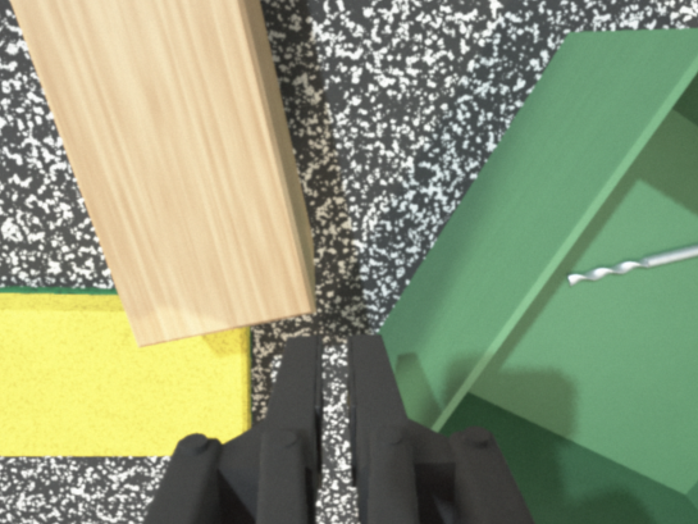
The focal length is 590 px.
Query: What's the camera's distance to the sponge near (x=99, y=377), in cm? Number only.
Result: 22.1
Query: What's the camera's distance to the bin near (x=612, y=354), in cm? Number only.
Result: 25.9
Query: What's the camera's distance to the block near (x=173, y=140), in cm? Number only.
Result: 15.0
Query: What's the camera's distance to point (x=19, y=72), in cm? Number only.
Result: 20.5
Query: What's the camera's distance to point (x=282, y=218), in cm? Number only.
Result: 15.9
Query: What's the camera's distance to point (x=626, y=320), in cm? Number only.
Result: 25.3
